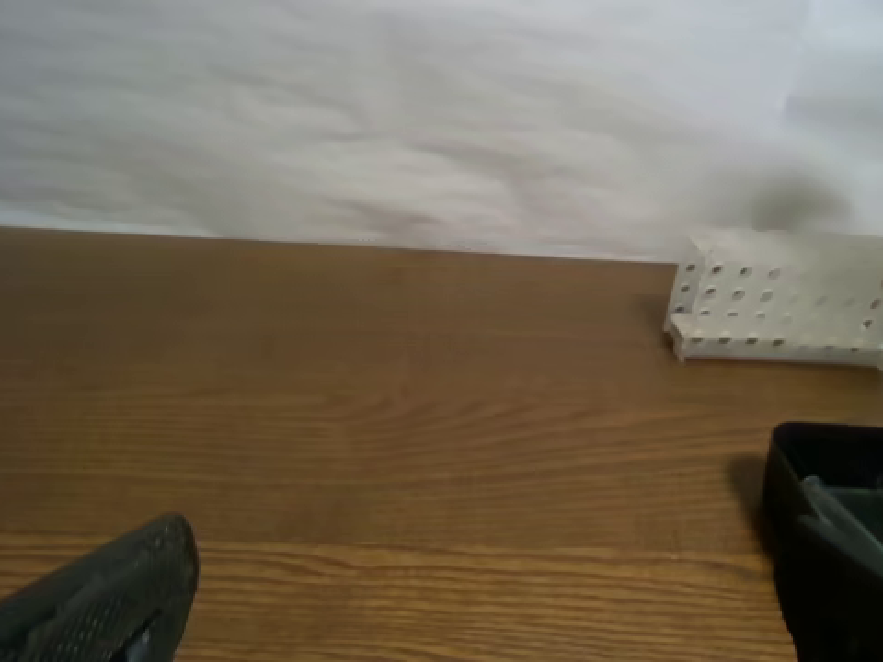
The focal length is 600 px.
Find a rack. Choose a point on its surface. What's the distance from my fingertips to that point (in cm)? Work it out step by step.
Where the fingertips would meet: pixel (484, 552), depth ≈ 9.7 cm
Rack: pixel (799, 304), depth ≈ 45.8 cm
Forward = object depth - fingertip depth = 45.8 - 9.7 = 36.1 cm
Right of the fingertips ≈ 24.3 cm
Down from the fingertips ≈ -5.8 cm
Distance = √(forward² + right² + down²) = √(36.1² + 24.3² + (-5.8)²) = 43.9 cm
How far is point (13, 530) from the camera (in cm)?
29.5
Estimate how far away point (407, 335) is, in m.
0.48
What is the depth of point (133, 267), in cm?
55.1
